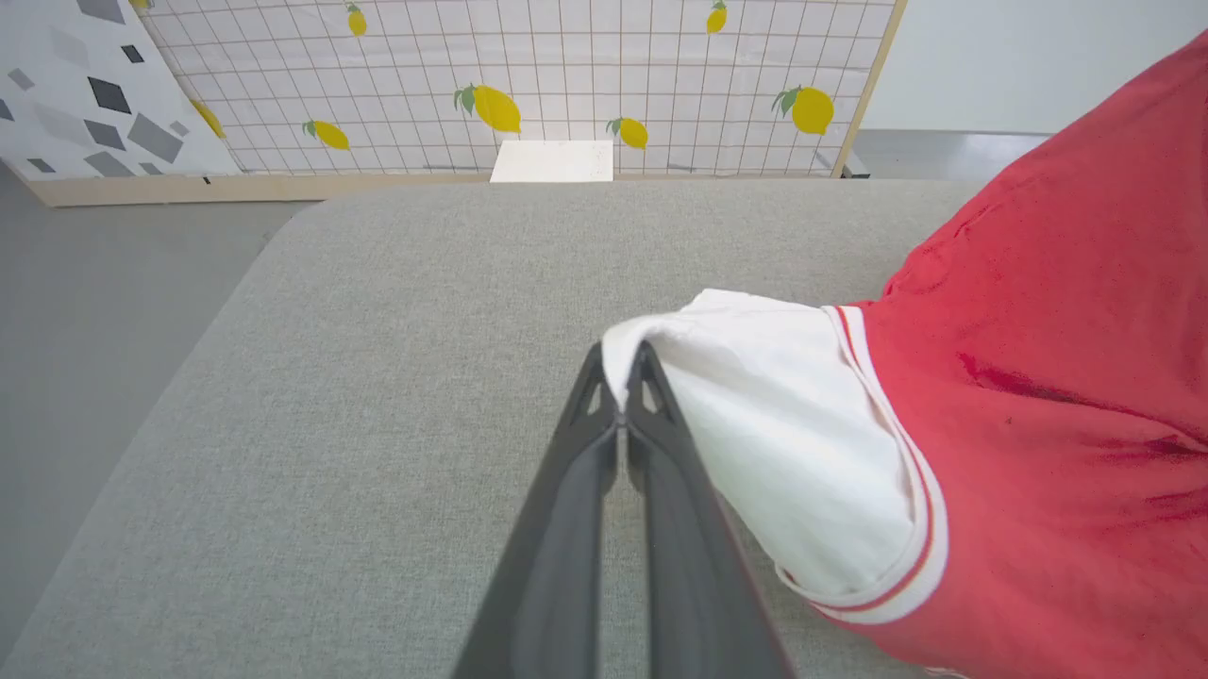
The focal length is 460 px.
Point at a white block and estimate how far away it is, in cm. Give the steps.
Position in the image: (534, 161)
Endpoints: (495, 161), (612, 161)
Size in the image = 612 − 495 = 117 px
Physical size ≈ 22.5 cm
Depth = focal length × physical size / size in the image = 460 × 22.5 / 117 = 88.5 cm
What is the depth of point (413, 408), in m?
0.277
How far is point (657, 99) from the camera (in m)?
0.860
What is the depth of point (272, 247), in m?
0.410
